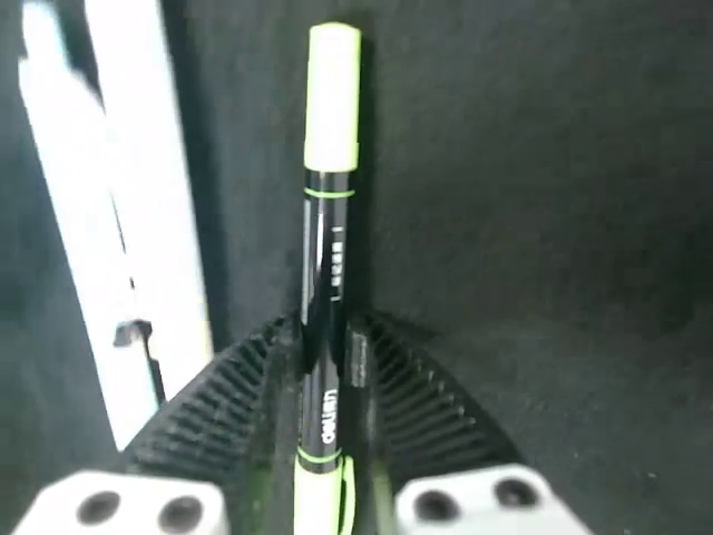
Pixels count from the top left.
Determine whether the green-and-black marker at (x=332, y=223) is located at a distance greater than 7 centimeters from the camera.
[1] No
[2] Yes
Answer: 2
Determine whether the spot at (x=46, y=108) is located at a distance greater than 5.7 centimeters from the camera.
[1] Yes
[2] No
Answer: 1
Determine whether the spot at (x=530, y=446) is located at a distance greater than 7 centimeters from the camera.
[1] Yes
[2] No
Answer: 1
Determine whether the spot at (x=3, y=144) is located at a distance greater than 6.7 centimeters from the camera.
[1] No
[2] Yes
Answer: 2
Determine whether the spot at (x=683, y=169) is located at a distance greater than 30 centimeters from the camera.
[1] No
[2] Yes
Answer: 1
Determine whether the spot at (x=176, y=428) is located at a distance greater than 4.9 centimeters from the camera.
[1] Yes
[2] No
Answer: 1
